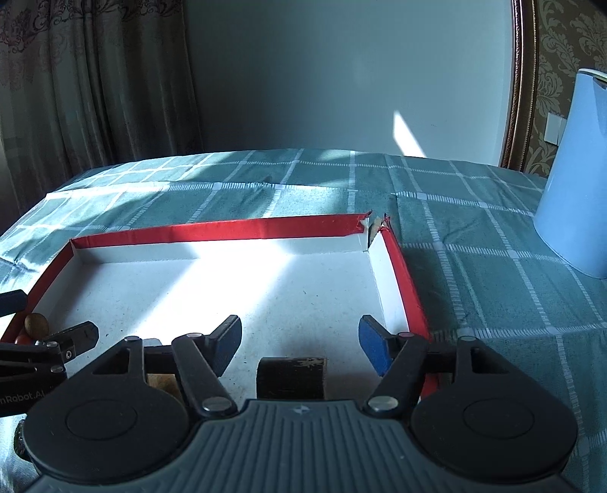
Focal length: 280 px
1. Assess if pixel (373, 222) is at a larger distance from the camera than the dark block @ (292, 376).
yes
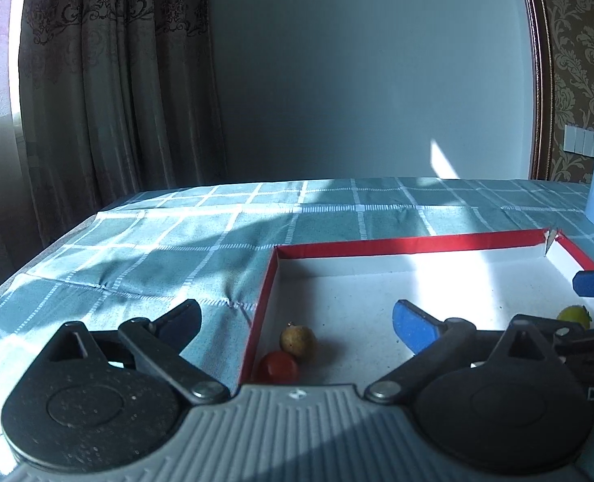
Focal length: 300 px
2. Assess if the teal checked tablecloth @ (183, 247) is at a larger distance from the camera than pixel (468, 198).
no
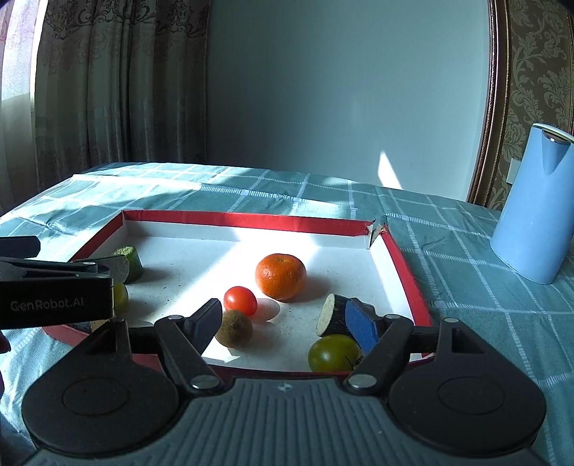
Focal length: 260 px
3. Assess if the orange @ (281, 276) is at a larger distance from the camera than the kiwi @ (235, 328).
yes
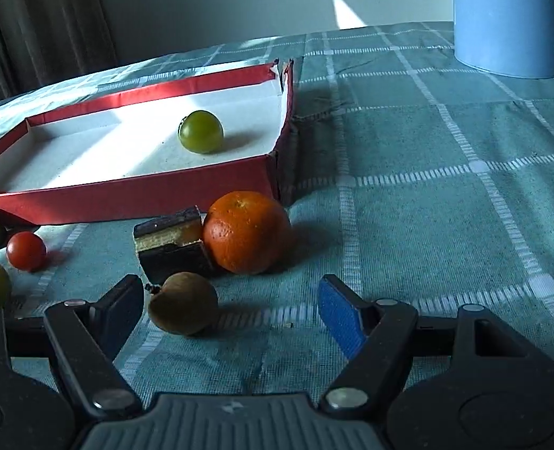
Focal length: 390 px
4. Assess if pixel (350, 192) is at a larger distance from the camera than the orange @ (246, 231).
yes
